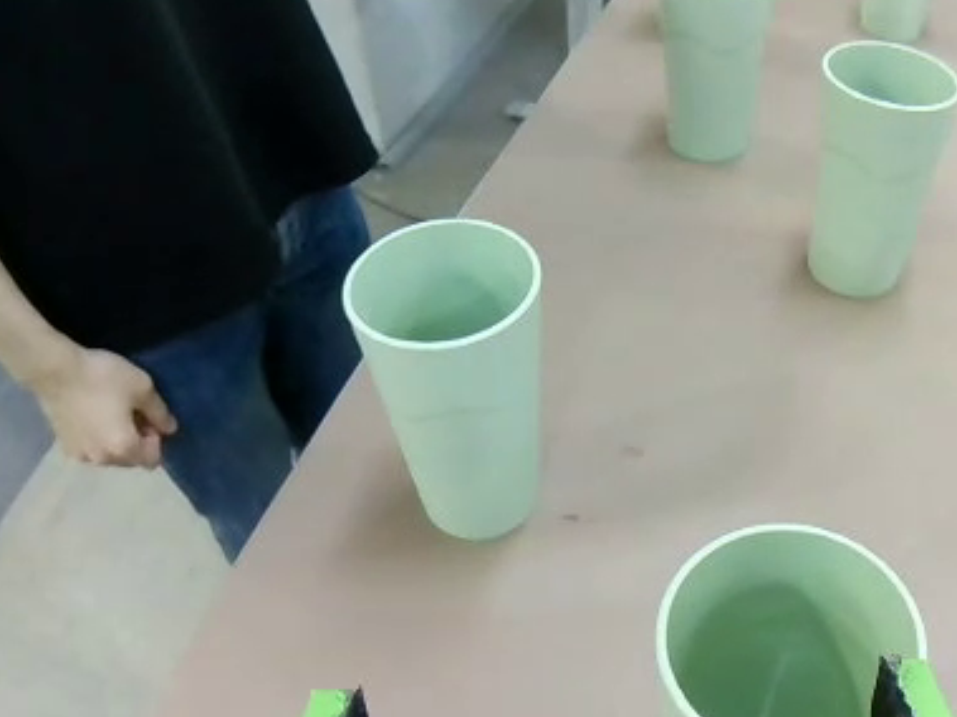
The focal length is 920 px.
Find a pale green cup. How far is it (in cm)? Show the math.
Position in the image: (443, 294)
Endpoints: (374, 379), (539, 379)
Size in the image = 539 - 374 = 165 px
Physical size ≈ 7.5 cm
Depth = focal length × physical size / size in the image = 920 × 7.5 / 165 = 41.8 cm
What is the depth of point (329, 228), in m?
0.818
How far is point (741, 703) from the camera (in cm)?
38.9
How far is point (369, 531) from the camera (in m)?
0.505
